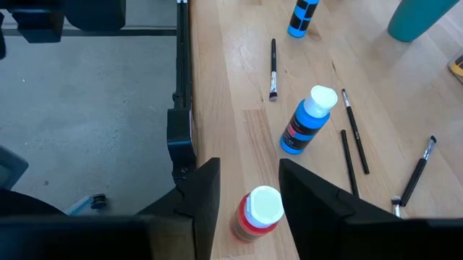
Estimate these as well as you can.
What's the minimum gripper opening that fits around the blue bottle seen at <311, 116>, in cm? Something like 3.1 cm.
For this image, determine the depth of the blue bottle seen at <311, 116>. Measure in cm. I'd estimate 23.8 cm.
